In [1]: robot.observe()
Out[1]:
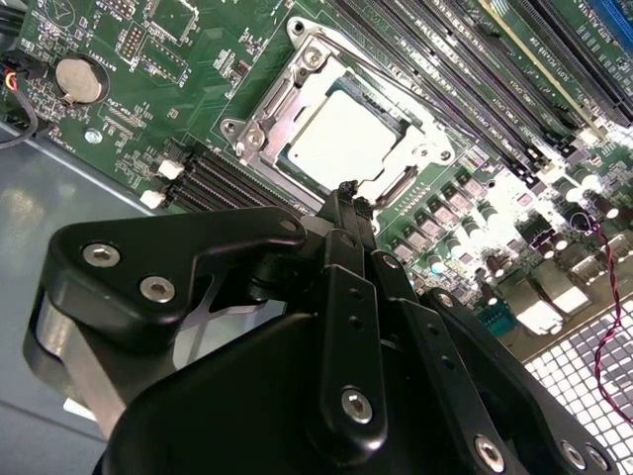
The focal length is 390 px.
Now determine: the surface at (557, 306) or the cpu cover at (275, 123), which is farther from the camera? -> The surface at (557, 306) is further.
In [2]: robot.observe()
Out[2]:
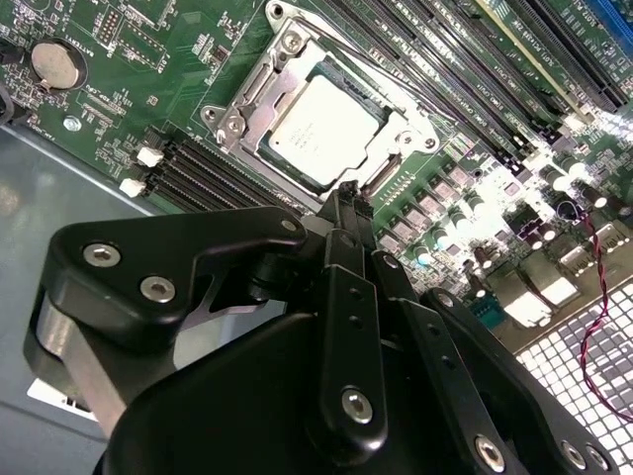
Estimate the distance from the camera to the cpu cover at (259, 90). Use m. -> Its depth is about 0.178 metres.
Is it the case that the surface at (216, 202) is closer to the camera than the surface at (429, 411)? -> no
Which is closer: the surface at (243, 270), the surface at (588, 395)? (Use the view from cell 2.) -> Going with the surface at (243, 270).
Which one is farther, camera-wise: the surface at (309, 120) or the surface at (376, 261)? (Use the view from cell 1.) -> I'd go with the surface at (309, 120).
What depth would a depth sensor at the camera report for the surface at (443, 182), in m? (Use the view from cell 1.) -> The depth is 0.208 metres.
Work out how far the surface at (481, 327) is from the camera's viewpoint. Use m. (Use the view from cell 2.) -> 0.111 metres from the camera.
